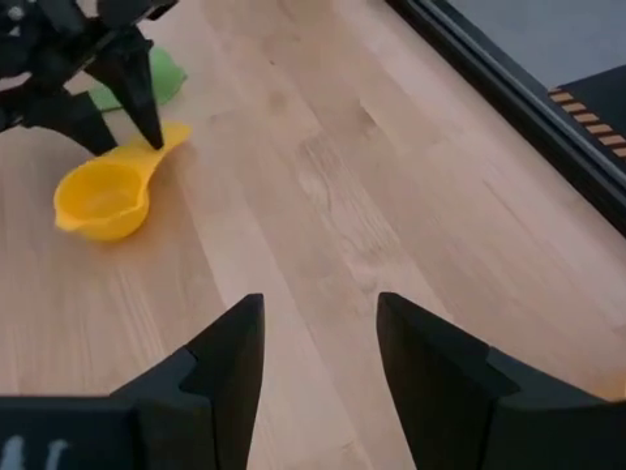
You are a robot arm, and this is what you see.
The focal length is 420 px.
<question>How far forward until the jaws are level with the yellow cup? (Unit: cm)</question>
<answer>23 cm</answer>
<question>Estimate how far the yellow cup sits to the left or right of the gripper tips. (Unit: cm)</question>
<answer>Left 15 cm</answer>
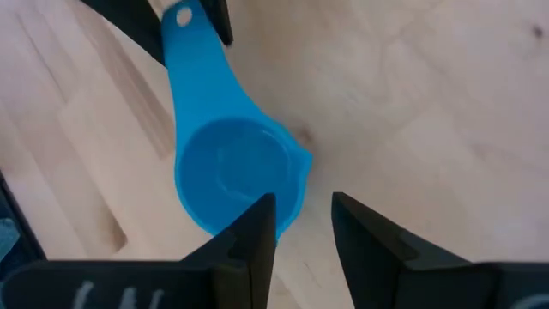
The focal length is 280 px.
<question>How far forward until the jaws are level with the blue measuring cup? (Unit: cm)</question>
<answer>6 cm</answer>
<question>Estimate how far the blue measuring cup sits to the left or right of the gripper tips. (Unit: cm)</question>
<answer>Left 3 cm</answer>
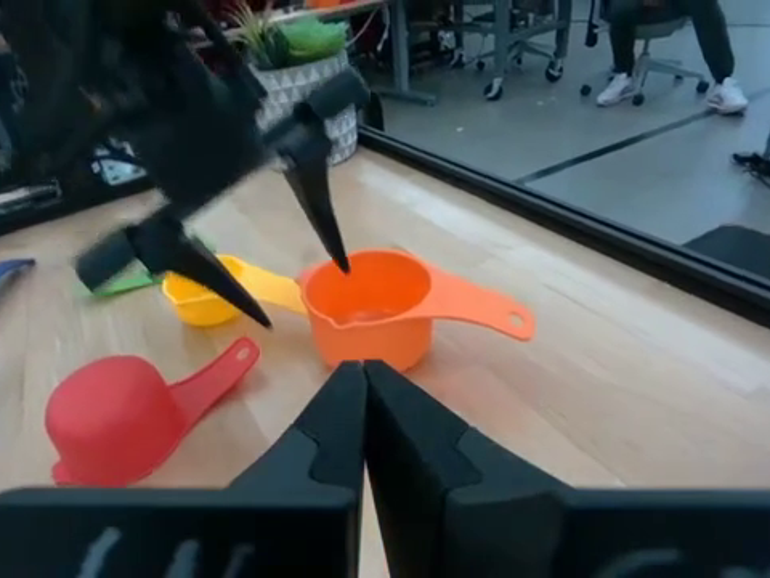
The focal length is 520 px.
<question>How far forward until the jaws are level with the red cup at [122, 416]? (Unit: cm)</question>
<answer>15 cm</answer>
<question>Estimate how far the orange cup at [376, 305] sits to the left or right of the gripper tips. (Unit: cm)</question>
<answer>Right 4 cm</answer>
